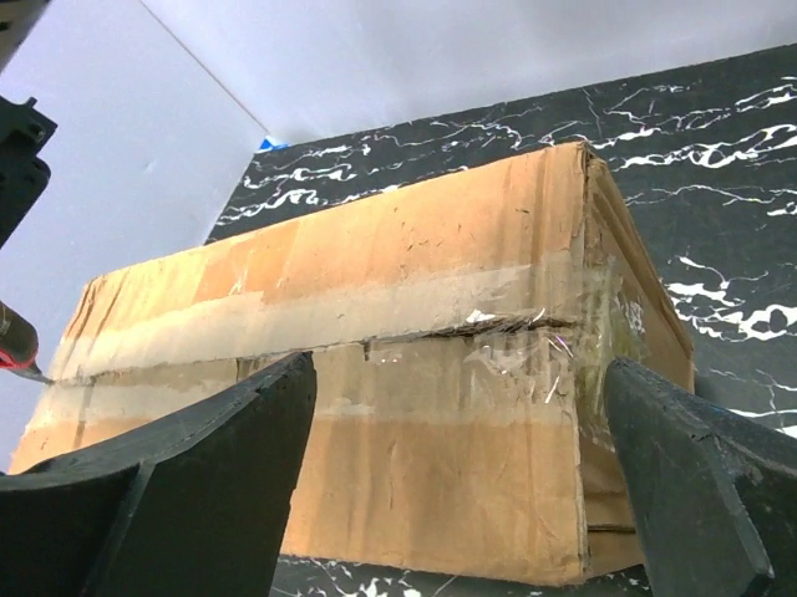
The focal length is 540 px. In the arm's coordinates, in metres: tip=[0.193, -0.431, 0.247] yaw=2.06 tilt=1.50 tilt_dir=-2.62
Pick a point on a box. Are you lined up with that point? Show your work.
Box: pixel (463, 289)
Going straight down, the gripper lands at: (477, 386)
Gap right in the picture ≈ -0.002 m
Gap up in the picture ≈ 0.033 m
Picture right, in the arm's axes = (cos(yaw), sin(yaw)) = (cos(2.06), sin(2.06)) = (-0.470, 0.883)
Picture up, in the arm's axes = (-sin(yaw), cos(yaw)) = (-0.883, -0.470)
Move = gap right × picture right + gap up × picture up = -0.002 × (-0.470, 0.883) + 0.033 × (-0.883, -0.470) = (-0.028, -0.017) m
Target = tip + move = (0.193, -0.431) + (-0.028, -0.017) = (0.165, -0.448) m
Length of the move = √((-0.028)² + (-0.017)²) = 0.033 m
Lined up (within 0.02 m)? 0.033 ≥ 0.02, so no
